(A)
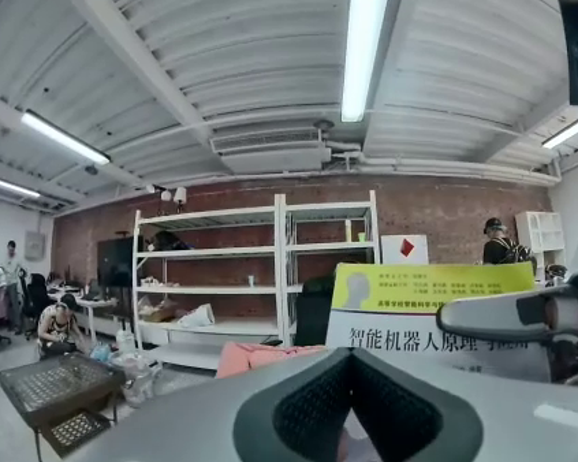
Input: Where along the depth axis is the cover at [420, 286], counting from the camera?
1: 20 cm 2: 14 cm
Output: 2
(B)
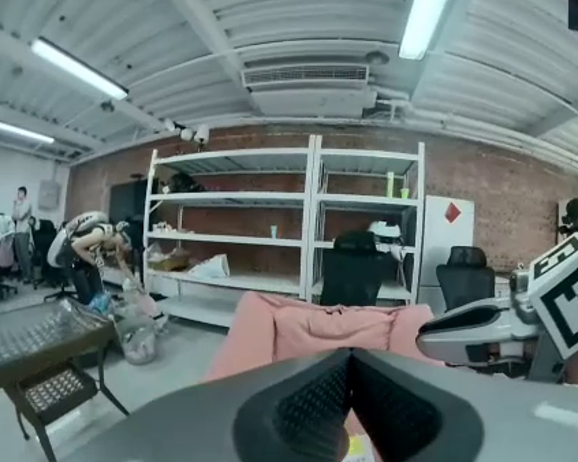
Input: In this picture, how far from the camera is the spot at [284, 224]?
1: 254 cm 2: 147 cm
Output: 1
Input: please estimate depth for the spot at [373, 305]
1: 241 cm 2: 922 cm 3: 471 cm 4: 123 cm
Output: 4
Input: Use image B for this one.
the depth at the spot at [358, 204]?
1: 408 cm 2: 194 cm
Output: 2
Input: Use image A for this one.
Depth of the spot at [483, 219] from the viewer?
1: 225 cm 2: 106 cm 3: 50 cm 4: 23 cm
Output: 1
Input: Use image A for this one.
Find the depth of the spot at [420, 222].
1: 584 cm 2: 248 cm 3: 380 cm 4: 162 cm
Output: 2
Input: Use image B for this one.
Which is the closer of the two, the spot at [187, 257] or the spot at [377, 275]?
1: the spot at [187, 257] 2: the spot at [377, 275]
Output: 2
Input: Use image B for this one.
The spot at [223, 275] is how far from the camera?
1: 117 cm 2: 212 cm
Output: 2
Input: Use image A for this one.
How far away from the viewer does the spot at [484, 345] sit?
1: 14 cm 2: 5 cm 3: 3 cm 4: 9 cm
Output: 4
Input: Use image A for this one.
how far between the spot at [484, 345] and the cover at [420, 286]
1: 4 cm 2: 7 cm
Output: 2
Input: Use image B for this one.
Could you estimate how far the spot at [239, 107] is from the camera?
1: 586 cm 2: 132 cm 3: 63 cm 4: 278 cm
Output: 4
